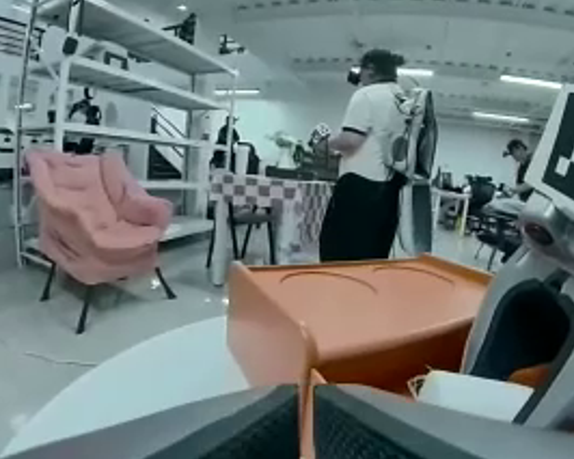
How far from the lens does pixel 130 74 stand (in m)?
2.130

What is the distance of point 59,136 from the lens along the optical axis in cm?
171.8

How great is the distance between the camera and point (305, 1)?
11.119ft

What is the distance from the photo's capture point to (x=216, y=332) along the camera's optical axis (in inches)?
12.50

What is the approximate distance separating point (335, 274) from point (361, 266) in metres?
0.048

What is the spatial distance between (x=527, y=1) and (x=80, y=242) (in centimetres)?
432.1

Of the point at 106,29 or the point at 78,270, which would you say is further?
the point at 106,29

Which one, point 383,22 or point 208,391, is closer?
point 208,391

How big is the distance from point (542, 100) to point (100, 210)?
244.87 inches

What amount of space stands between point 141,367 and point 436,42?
5012 millimetres

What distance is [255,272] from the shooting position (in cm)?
28.3

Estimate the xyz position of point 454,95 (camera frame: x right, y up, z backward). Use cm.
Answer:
(278.5, 225.7, -485.9)

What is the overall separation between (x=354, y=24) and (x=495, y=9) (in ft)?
5.588

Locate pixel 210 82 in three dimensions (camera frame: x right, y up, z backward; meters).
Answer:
(-0.897, 1.703, -3.565)

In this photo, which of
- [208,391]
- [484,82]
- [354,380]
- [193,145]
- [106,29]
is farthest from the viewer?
[484,82]

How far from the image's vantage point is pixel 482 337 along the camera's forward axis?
0.613 ft

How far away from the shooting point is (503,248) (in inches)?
91.48

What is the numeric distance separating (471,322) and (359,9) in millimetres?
3988

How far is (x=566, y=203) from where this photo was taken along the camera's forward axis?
0.426ft

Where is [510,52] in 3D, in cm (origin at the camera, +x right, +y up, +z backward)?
(309.6, 249.2, -366.5)

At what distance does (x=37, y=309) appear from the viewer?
1.543 meters

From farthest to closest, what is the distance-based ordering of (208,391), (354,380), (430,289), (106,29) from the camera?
(106,29) → (430,289) → (208,391) → (354,380)

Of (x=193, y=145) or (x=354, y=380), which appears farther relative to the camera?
(x=193, y=145)
